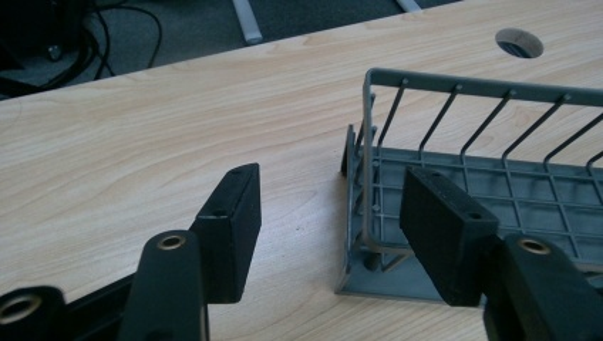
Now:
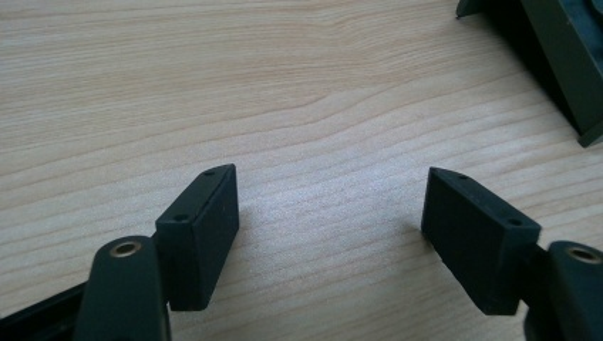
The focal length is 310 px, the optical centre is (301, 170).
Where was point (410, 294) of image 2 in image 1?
out of view
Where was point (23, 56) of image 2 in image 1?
out of view
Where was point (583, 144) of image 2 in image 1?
out of view
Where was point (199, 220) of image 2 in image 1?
on the gripper
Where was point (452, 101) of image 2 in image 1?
out of view
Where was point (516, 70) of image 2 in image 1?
out of view
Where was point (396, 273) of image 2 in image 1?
out of view
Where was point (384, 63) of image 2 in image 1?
out of view
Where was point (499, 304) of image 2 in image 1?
on the gripper
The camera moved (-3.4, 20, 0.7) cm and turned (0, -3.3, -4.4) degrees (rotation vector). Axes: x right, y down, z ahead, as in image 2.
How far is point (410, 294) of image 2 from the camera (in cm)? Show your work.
Same point in image 1: out of view, so can't triangulate
Estimated depth ≈ 10.0 cm
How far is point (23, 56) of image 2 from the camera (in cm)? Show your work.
Same point in image 1: out of view, so can't triangulate
Estimated depth ≈ 14.5 cm
